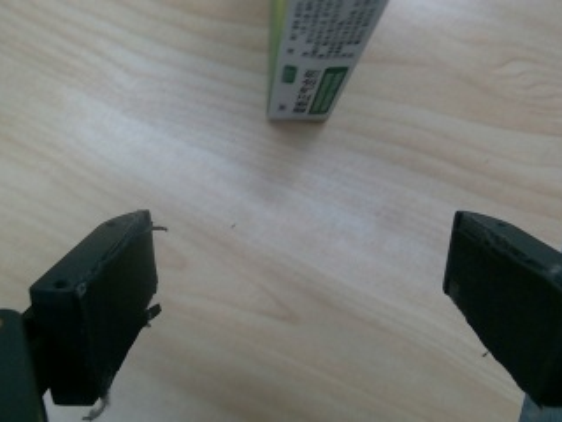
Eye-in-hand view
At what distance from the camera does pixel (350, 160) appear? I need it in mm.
Pixel (350, 160) sits 171 millimetres from the camera.

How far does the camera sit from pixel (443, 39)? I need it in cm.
From where the picture was taken, pixel (443, 39) is about 19.0 centimetres away.

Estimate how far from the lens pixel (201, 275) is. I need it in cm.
Measured from the camera, pixel (201, 275) is 15.3 centimetres away.

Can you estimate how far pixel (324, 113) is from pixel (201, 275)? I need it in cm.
Measured point to point, pixel (201, 275) and pixel (324, 113) are 8.5 centimetres apart.

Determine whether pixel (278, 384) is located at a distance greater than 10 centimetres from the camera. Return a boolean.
true

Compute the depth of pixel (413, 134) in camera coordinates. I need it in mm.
The distance from the camera to pixel (413, 134) is 177 millimetres.

